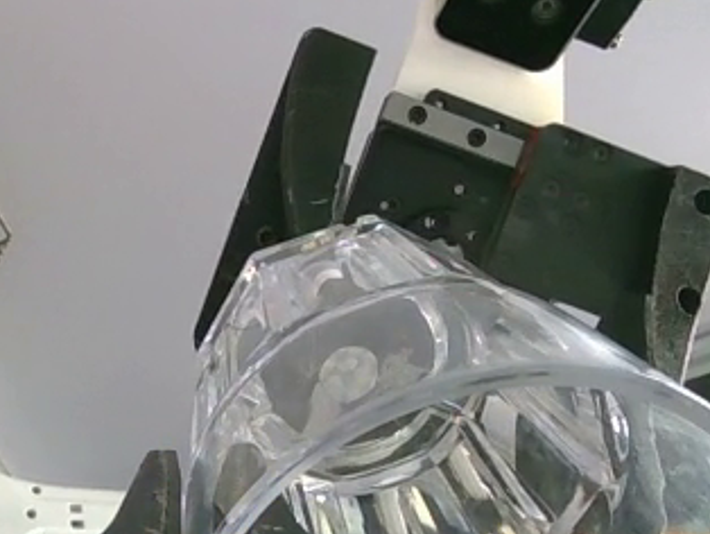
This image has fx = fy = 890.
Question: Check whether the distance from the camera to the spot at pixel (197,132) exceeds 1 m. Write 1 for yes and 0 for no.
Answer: 0

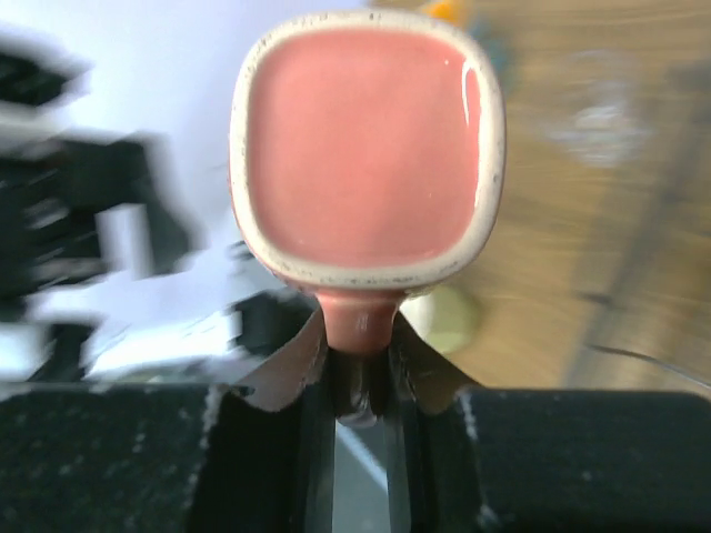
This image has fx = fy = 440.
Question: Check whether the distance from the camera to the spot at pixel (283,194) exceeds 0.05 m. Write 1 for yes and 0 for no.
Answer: 1

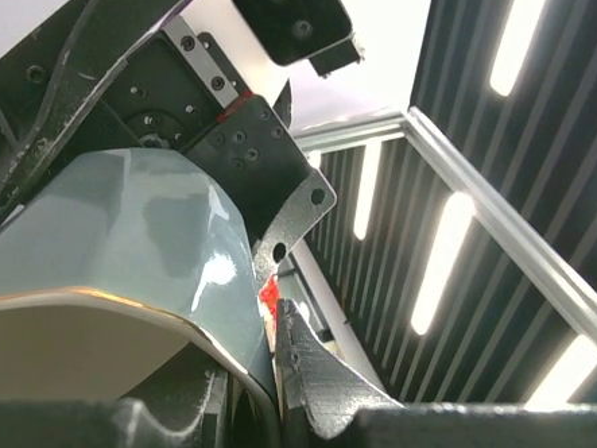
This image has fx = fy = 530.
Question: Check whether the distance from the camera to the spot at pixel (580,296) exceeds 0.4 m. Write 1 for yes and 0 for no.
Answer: 1

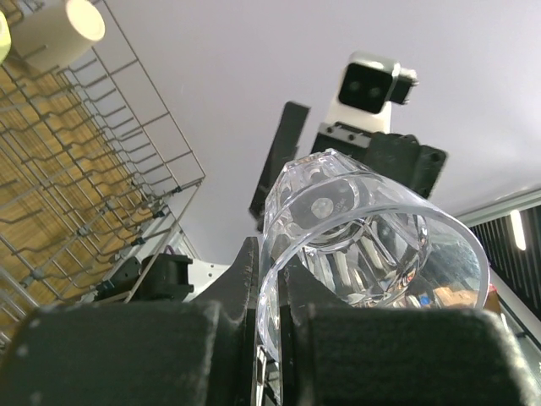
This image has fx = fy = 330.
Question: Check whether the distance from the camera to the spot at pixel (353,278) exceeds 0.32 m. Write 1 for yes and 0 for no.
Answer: 0

